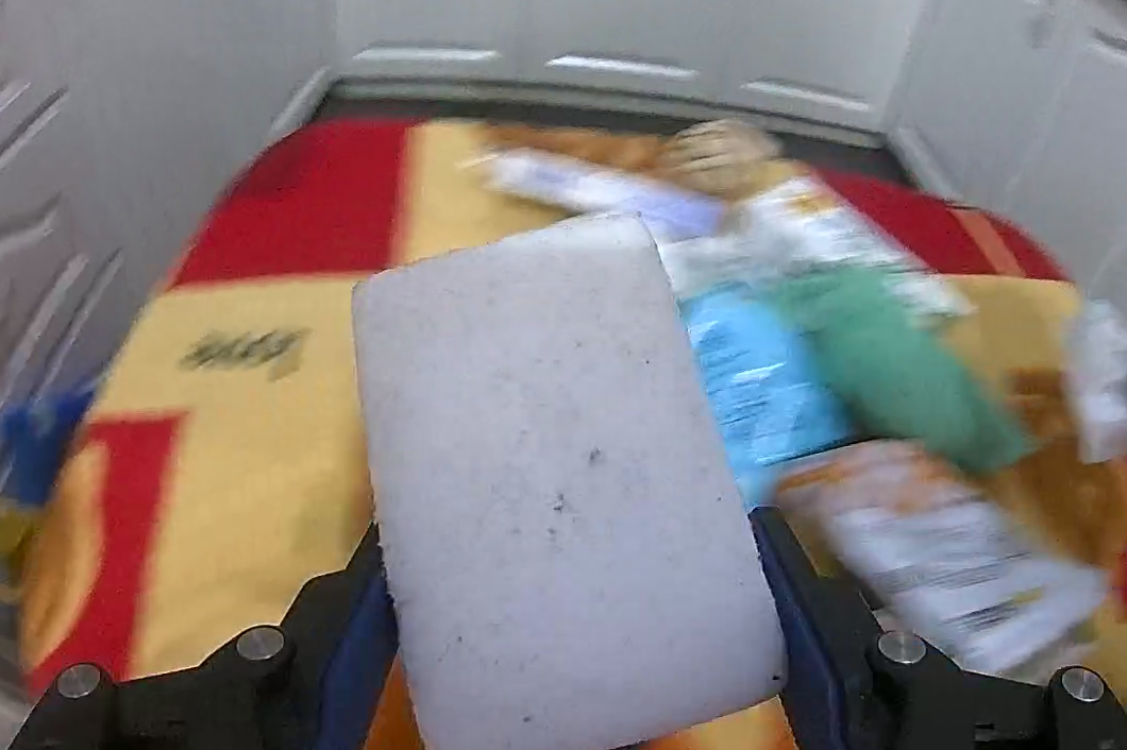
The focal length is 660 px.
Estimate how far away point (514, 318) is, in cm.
11.5
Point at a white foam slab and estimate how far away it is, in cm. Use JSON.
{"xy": [557, 476], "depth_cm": 10.3}
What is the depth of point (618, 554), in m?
0.097
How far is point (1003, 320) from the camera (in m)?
0.343
